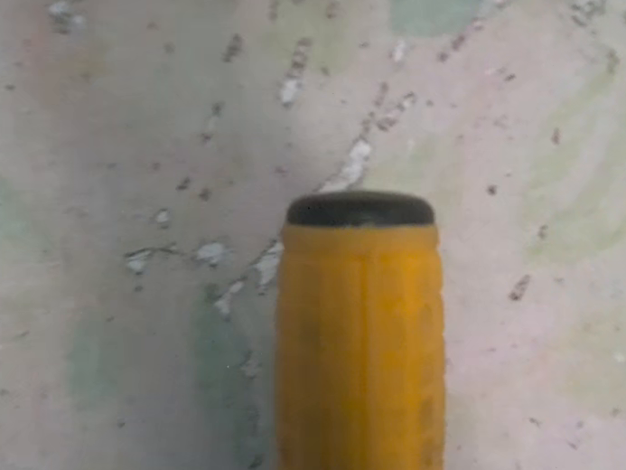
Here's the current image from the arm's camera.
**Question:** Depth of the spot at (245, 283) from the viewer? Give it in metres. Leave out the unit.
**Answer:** 0.116

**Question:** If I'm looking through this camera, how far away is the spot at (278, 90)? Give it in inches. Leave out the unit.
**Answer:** 4.3

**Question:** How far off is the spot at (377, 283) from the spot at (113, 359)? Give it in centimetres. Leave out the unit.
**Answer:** 7.9

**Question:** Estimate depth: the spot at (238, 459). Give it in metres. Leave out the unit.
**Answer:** 0.120

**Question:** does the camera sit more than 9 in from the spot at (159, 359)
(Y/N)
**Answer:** N

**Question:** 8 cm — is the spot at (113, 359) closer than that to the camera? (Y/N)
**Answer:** N

